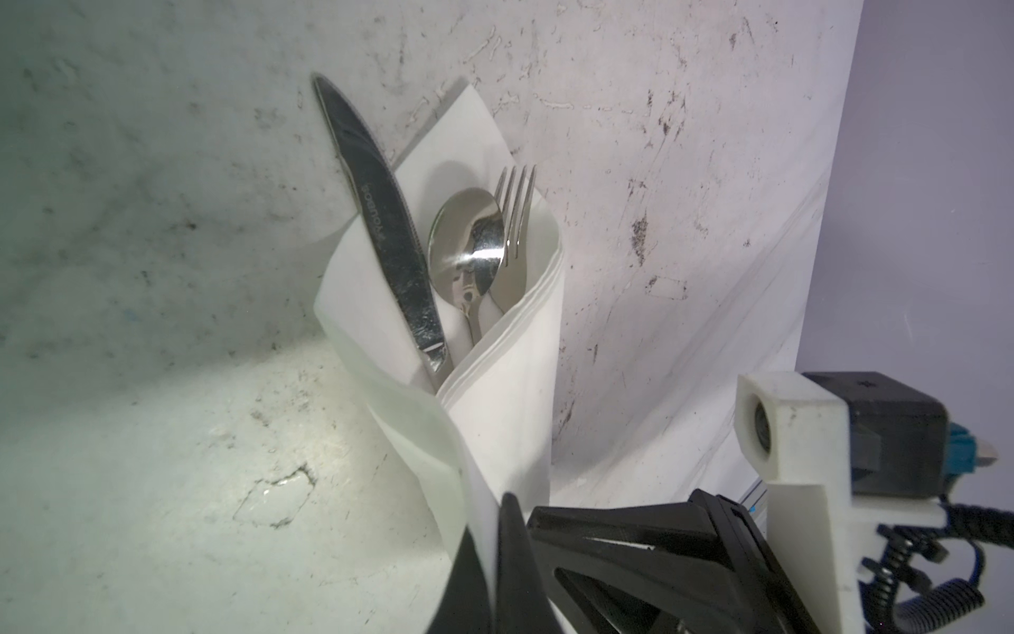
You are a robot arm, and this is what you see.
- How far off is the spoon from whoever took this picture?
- 134 mm
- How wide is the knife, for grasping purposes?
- 16 mm
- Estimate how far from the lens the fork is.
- 153 mm
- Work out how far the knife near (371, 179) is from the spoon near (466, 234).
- 37 mm
